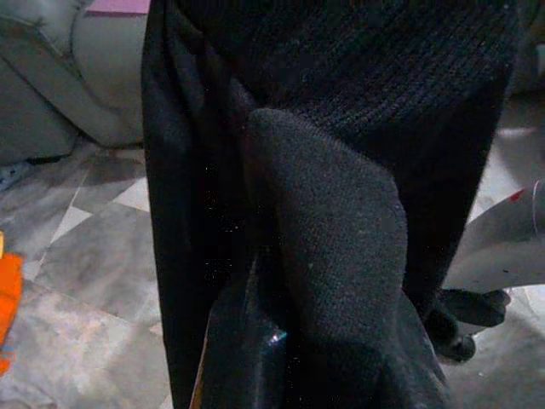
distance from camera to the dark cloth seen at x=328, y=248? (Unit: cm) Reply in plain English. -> Roughly 5.4 cm.
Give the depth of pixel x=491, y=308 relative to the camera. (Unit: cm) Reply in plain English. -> Maybe 39.8 cm.
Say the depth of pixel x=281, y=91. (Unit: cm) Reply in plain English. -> I'd estimate 6.7 cm.
